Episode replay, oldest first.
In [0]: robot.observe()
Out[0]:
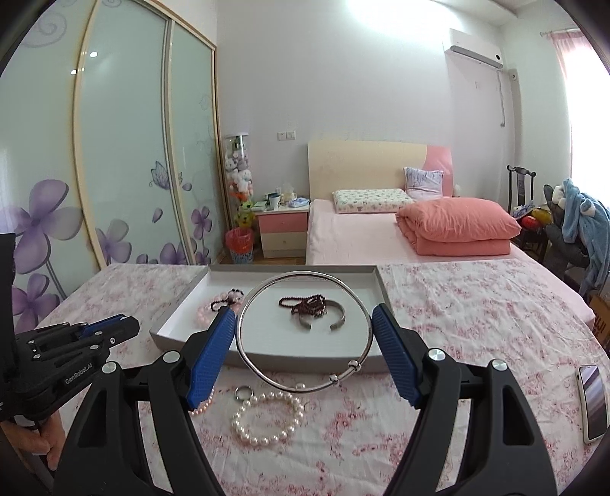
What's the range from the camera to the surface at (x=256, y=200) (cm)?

232 cm.

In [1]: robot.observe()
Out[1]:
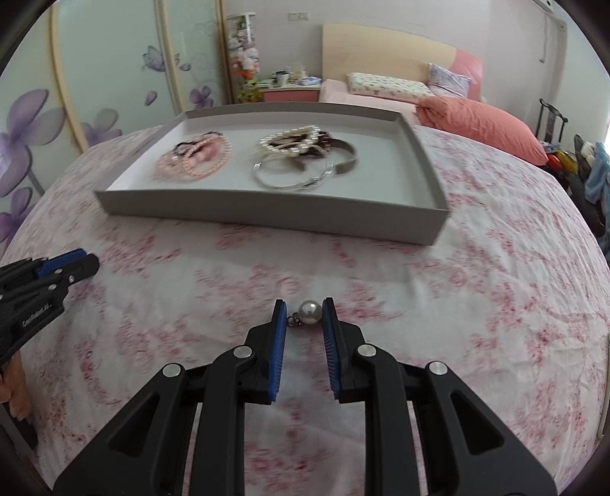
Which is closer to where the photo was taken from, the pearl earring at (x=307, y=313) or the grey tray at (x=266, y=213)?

The pearl earring.

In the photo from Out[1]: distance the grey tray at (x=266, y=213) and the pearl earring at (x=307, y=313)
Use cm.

7 cm.

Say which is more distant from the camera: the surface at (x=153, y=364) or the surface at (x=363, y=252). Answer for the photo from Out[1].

The surface at (x=363, y=252).

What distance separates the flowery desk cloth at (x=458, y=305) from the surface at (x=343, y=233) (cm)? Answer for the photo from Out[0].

116 cm.

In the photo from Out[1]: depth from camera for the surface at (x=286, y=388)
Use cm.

10 cm.

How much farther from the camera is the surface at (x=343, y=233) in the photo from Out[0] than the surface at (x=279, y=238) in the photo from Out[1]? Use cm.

130 cm.

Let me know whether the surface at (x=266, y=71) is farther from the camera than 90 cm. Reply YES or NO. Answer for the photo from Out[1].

YES.

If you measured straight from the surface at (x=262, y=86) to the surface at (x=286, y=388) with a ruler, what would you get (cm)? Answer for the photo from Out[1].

200 cm.

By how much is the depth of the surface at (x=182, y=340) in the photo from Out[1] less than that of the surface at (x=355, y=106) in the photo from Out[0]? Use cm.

180 cm.

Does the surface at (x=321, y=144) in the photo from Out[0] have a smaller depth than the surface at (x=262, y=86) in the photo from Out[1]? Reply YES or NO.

NO.

